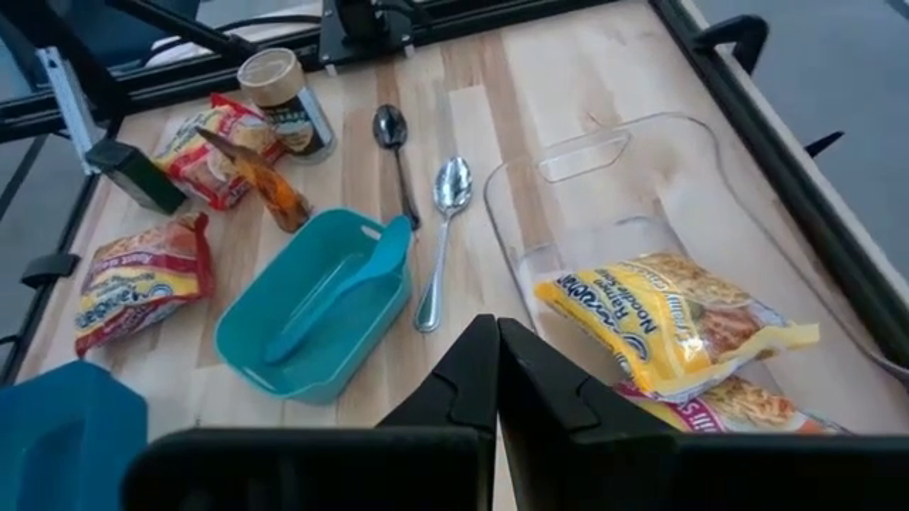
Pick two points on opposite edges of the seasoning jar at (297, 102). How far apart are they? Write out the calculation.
Physical size: about 5.5 cm
Endpoints: (266, 118), (314, 94)
Size in pixels = sqrt((314 - 266)^2 + (118 - 94)^2) = 54 px
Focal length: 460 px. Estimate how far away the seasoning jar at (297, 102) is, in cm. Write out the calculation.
Depth = focal length * physical size / size in pixels = 460 * 5.5 / 54 = 46.9 cm
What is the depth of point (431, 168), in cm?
49.2
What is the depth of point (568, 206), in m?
0.435
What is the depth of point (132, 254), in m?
0.428
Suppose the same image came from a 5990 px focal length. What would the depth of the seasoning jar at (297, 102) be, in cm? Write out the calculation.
Depth = focal length * physical size / size in pixels = 5990 * 5.5 / 54 = 610.1 cm
